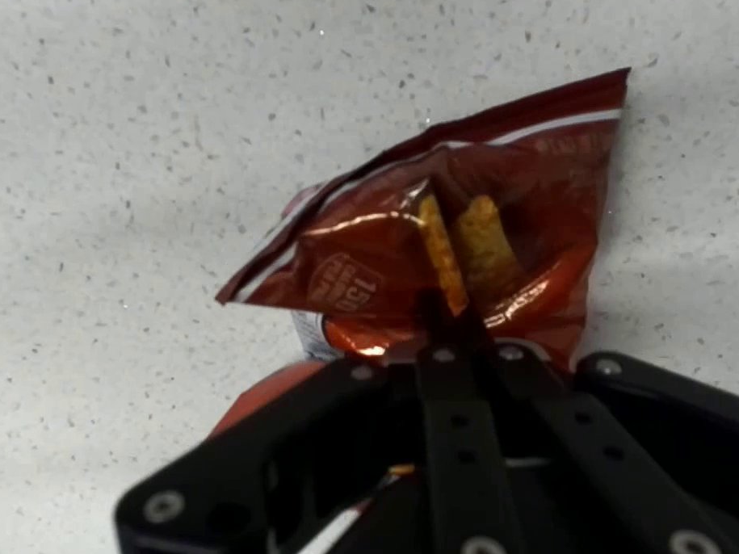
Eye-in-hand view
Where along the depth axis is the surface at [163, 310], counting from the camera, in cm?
22 cm
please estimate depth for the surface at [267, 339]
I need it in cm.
23 cm
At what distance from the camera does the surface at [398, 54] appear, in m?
0.18 m
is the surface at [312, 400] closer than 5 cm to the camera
no
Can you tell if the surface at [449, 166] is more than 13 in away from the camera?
no
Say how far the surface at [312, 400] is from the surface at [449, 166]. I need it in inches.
3 in
